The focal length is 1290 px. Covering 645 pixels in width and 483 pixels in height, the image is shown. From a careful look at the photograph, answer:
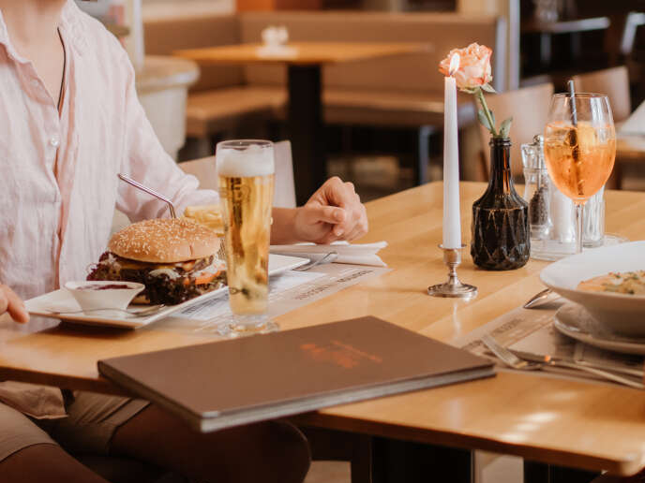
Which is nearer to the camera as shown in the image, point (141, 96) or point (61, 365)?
point (61, 365)

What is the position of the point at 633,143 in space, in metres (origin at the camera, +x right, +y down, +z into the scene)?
(0.85, -0.27, 3.47)

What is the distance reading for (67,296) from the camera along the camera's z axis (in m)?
1.59

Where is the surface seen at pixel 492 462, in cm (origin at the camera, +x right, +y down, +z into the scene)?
(41, 54, 315)

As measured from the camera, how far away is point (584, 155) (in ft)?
5.78

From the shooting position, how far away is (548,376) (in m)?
1.30

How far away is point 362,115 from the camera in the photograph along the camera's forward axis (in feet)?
23.4

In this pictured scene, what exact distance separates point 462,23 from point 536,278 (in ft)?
18.7

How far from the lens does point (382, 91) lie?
7.70 m

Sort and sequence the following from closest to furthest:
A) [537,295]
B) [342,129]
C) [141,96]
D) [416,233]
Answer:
1. [537,295]
2. [416,233]
3. [141,96]
4. [342,129]

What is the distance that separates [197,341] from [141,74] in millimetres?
3314

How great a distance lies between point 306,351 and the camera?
1.34 m

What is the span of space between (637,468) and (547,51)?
28.3ft

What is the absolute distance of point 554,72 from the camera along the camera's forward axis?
9602 mm

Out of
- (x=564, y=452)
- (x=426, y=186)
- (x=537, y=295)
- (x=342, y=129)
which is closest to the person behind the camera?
(x=564, y=452)

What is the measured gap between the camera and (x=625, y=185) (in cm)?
446

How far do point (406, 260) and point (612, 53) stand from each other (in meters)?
8.53

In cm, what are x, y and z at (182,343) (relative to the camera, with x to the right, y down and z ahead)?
(-15, 11, 145)

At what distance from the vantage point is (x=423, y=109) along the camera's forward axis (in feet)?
22.6

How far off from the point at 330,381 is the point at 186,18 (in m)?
6.82

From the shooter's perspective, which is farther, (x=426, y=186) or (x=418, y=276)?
(x=426, y=186)

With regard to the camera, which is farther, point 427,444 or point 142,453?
point 142,453

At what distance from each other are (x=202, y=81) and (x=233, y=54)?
1666 mm
